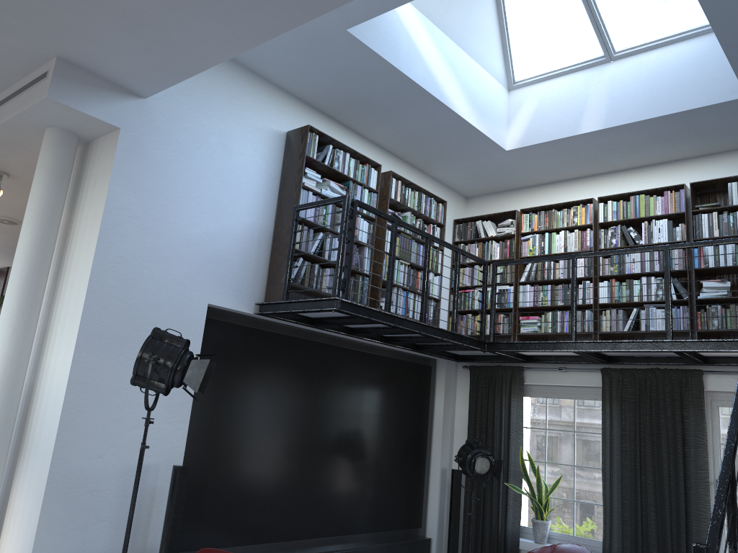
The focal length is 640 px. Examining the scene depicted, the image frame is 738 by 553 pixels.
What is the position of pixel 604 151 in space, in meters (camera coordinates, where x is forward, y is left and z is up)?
(6.55, -2.41, 1.02)

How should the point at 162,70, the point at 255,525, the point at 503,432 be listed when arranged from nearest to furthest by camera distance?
the point at 162,70
the point at 255,525
the point at 503,432

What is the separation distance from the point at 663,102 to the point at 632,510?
3.77 m

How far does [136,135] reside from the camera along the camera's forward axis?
15.5 ft

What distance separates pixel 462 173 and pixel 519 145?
3.11 ft

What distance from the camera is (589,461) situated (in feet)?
21.4

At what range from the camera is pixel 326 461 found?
237 inches

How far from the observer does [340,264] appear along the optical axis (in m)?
4.90

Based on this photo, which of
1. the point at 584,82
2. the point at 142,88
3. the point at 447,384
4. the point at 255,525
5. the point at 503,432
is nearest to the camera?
the point at 142,88

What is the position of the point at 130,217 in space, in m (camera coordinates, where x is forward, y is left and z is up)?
(4.61, 1.73, 0.24)

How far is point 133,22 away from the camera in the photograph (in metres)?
3.85

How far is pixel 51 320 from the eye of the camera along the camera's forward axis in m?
4.55

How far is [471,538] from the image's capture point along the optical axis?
20.6ft

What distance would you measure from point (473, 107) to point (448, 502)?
14.3 ft

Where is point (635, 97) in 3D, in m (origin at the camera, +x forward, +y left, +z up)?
(5.95, -2.48, 1.43)

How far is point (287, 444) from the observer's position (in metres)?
5.67

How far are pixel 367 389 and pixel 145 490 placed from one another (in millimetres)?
2608

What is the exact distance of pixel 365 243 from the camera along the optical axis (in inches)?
241

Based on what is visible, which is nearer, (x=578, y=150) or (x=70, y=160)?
(x=70, y=160)

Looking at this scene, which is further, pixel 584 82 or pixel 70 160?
pixel 584 82

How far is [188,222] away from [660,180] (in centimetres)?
478

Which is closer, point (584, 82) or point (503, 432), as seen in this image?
point (584, 82)

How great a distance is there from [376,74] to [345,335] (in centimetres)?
245
